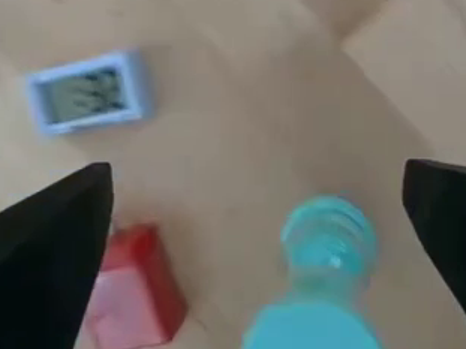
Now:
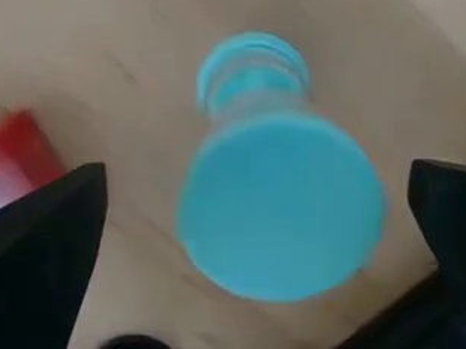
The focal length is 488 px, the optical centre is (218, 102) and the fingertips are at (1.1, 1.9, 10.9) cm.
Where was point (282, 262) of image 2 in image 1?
out of view
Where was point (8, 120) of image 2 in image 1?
[140, 232]
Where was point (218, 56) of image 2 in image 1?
[301, 212]
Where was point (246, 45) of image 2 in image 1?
[322, 209]
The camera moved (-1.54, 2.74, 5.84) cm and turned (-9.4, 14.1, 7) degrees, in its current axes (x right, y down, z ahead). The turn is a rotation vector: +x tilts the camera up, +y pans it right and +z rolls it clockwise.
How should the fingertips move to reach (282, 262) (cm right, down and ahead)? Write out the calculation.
Same point in image 1: out of view, so can't triangulate
Depth by eye ≈ 9.2 cm
Right of the camera = (x - centre x) × depth / focal length = (282 - 218) × 9.2 / 488 = 1.2 cm
Down from the camera = (y - centre y) × depth / focal length = (262 - 102) × 9.2 / 488 = 3.0 cm
From the fingertips = (right, down, depth) - fingertips = (1.2, 3.0, 9.2) - (1.1, 1.9, 10.9) = (0.1, 1.1, -1.7) cm
Would closing now pinch that exact spot? yes
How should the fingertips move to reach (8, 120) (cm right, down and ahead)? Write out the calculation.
Same point in image 1: (140, 232)
Lens distortion: small
Corrected for the turn = (140, 232) rotated by (9.4, -14.1, -7) degrees = (27, 171)
Parallax in y = 171 - 120 = 51 px
Pixels from centre = 171 - 102 = 69 px
Depth = (focal length × move down - pixels from centre × move ahead) / parallax = (488 × 2.74 - 69 × 5.84) / 51 = (1337.12 - 402.96) / 51 = 934.16 / 51 = 18.3 cm
Right of the camera = (x - centre x) × depth / focal length = (8 - 218) × 18.3 / 488 = -7.9 cm
Down from the camera = (y - centre y) × depth / focal length = (120 - 102) × 18.3 / 488 = 0.7 cm
From the fingertips = (right, down, depth) - fingertips = (-7.9, 0.7, 18.3) - (1.1, 1.9, 10.9) = (-9.0, -1.2, 7.4) cm
Would closing now pinch that exact spot? no
